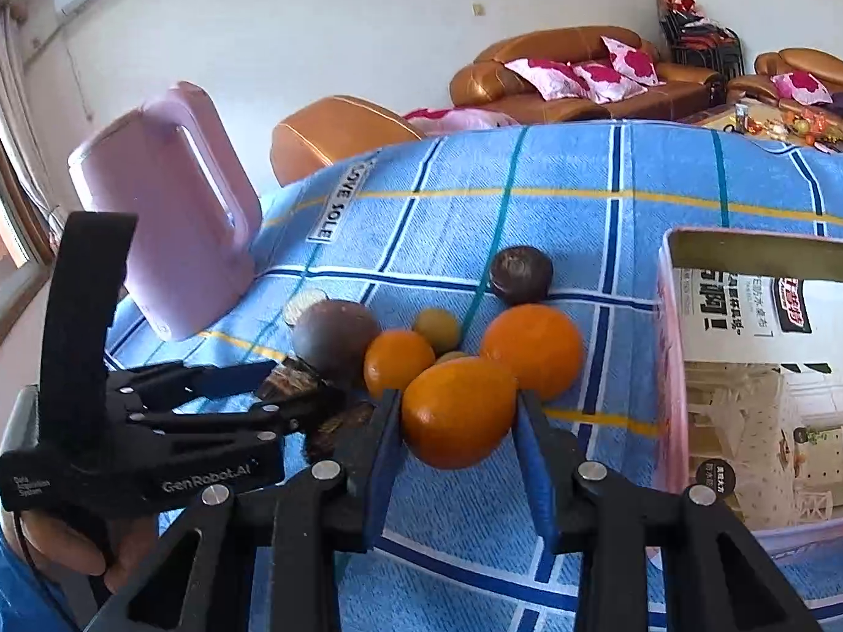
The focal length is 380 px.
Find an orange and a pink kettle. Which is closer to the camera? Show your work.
Orange: pixel (458, 408), depth: about 10.4 cm
Pink kettle: pixel (190, 264), depth: about 27.5 cm
Comparison: 10.4 < 27.5
Answer: orange
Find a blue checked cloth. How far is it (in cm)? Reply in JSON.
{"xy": [458, 588], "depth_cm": 10.7}
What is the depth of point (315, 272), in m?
0.29
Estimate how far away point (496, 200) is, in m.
0.27
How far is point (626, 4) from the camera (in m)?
2.44
